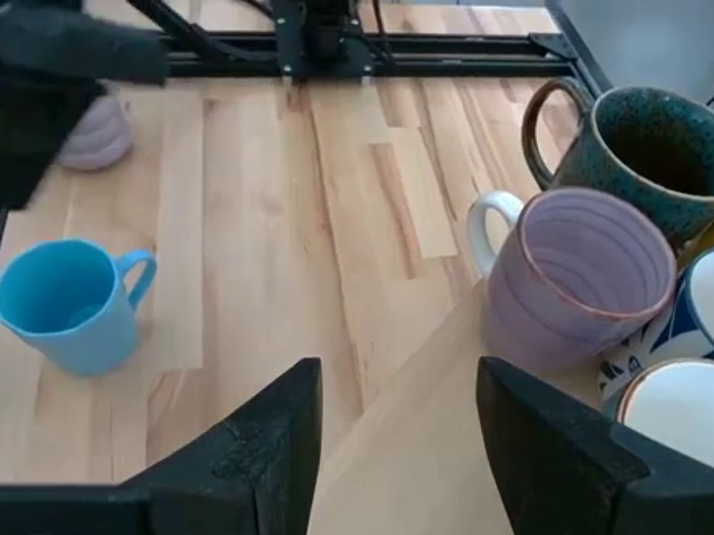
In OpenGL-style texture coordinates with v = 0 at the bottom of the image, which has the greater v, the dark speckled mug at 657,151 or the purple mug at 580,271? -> The dark speckled mug.
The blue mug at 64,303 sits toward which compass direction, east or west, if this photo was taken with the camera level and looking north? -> West.
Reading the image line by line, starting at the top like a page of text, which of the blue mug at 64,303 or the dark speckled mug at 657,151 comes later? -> The blue mug.
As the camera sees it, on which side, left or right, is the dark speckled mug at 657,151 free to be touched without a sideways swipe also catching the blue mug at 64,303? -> Right.
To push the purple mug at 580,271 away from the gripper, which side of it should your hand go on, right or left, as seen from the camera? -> Left.
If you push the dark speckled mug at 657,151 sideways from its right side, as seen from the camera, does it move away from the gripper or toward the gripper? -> Toward the gripper.
